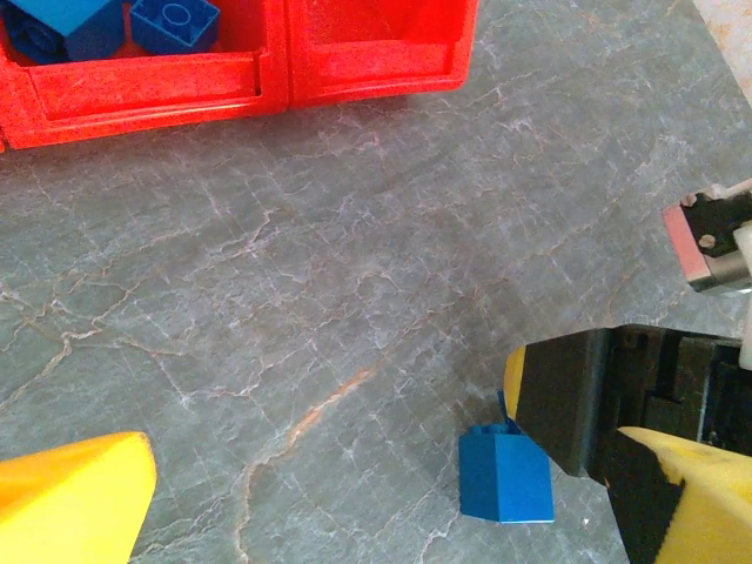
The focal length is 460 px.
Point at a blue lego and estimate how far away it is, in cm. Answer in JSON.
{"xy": [166, 26], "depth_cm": 22.7}
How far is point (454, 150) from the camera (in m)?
0.308
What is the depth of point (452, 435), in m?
0.243
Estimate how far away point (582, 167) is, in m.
0.355
